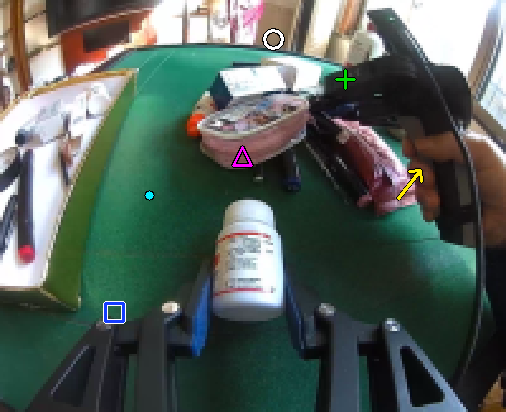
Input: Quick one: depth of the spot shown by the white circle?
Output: 171.7 cm
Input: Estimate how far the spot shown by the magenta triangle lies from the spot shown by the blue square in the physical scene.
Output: 14.2 cm
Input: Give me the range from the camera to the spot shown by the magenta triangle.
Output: 17.1 cm
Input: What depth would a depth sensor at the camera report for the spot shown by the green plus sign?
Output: 13.8 cm
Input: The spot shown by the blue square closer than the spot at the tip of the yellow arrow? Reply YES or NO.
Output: YES
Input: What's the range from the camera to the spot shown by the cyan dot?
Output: 15.7 cm
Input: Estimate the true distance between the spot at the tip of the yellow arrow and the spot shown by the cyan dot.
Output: 20.8 cm
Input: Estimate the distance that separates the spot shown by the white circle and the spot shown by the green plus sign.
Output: 219.0 cm
